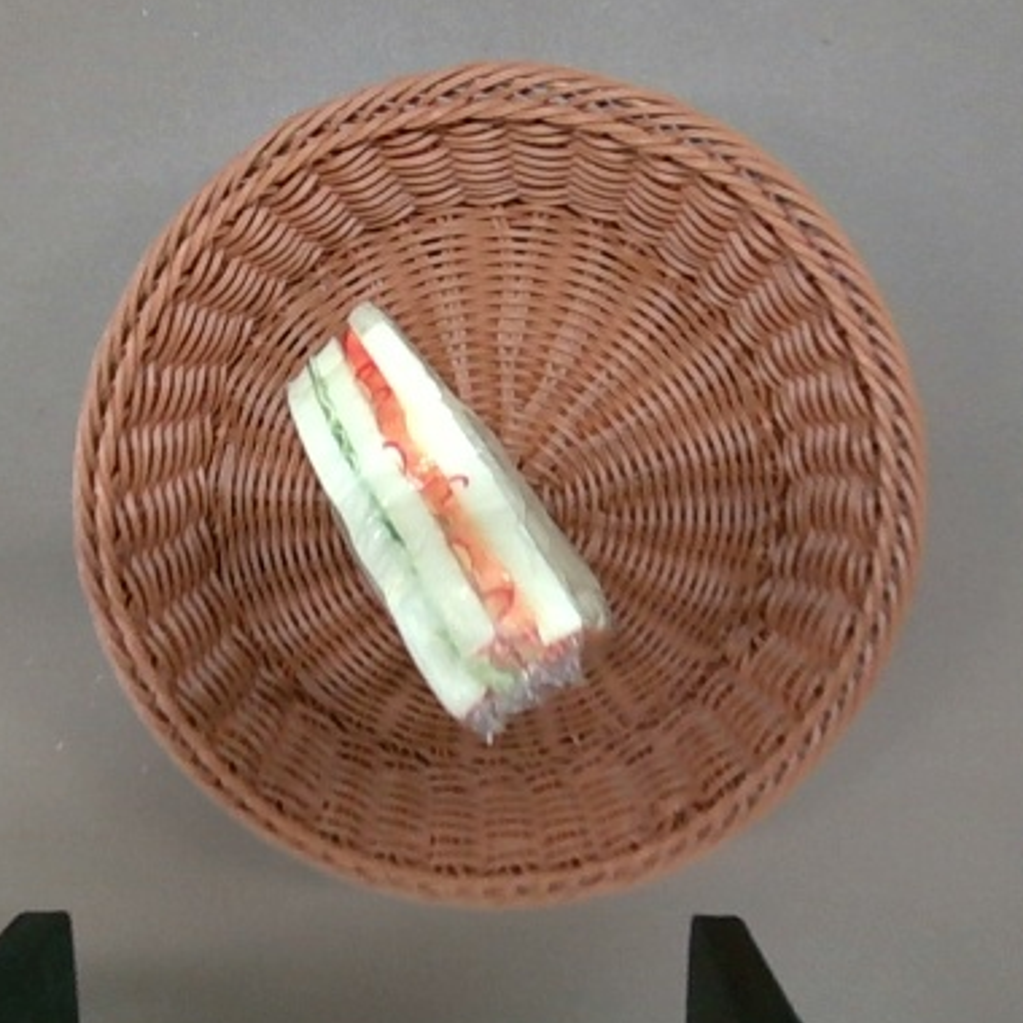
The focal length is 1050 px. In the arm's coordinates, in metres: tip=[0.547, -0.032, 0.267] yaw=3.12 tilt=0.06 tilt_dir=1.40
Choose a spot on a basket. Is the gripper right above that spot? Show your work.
Basket: pixel (617, 278)
Where the gripper would land: (427, 664)
Gap right in the image ≈ 0.068 m
Gap up in the image ≈ 0.113 m
Image right, in the arm's axes = (cos(yaw), sin(yaw)) = (cos(3.12), sin(3.12)) = (-1.000, 0.022)
Image up, in the arm's axes = (-sin(yaw), cos(yaw)) = (-0.022, -1.000)
Move = gap right · image right + gap up · image up = 0.068 · (-1.000, 0.022) + 0.113 · (-0.022, -1.000) = (-0.070, -0.112) m
Goal = tip + move = (0.547, -0.032) + (-0.070, -0.112) = (0.477, -0.144) m
Length of the move = √((-0.070)² + (-0.112)²) = 0.132 m
Lined up (within 0.02 m)? 0.132 ≥ 0.02, so no
